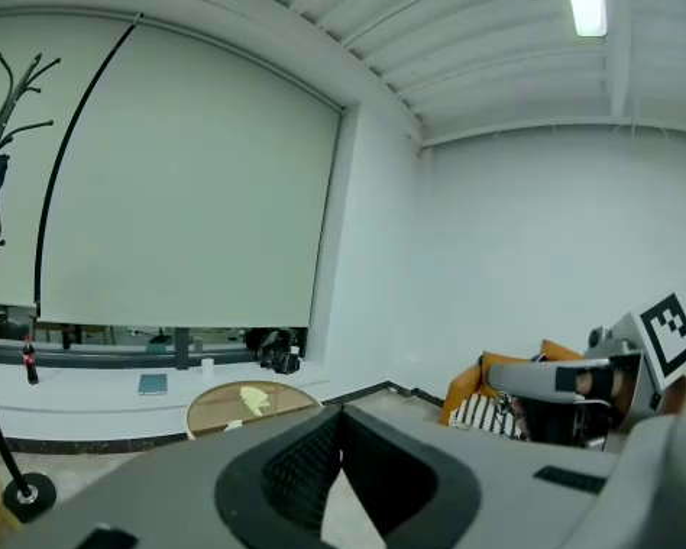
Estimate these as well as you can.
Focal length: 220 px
- additional distance the surface at (x=427, y=365) beyond the surface at (x=303, y=313): 0.37 m
- the surface at (x=151, y=287) range from camera: 0.95 m
- the surface at (x=473, y=151) camera distance: 1.94 m
- the surface at (x=303, y=313) to the surface at (x=151, y=287) straight line: 1.02 m
- the surface at (x=408, y=254) to the surface at (x=427, y=365) dist: 1.15 m
- farthest of the surface at (x=408, y=254) and the surface at (x=219, y=362): the surface at (x=408, y=254)
- sensor-to-surface at (x=206, y=336) distance: 1.63 m
- point-to-point distance the surface at (x=206, y=336)–the surface at (x=473, y=151): 3.09 m
